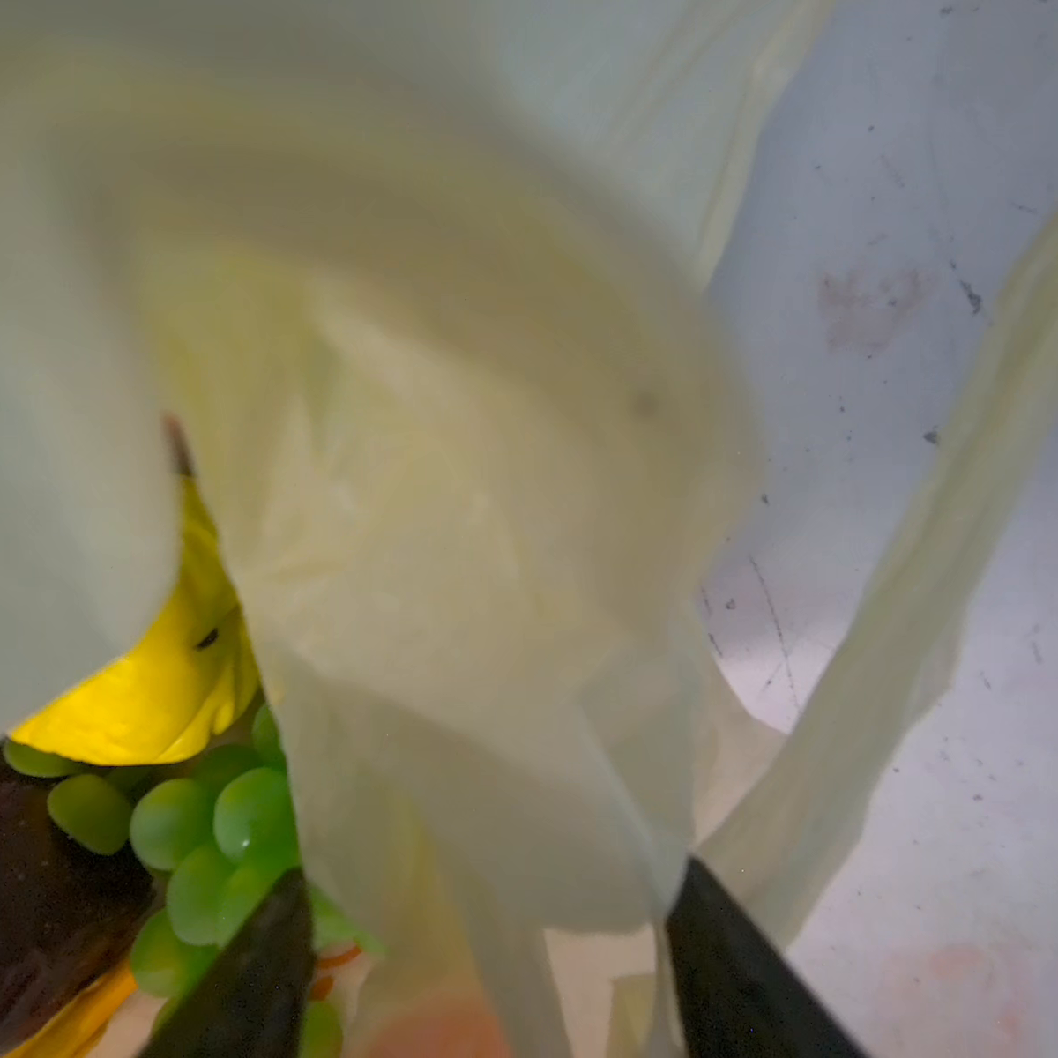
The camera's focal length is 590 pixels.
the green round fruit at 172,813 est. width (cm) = 2.1
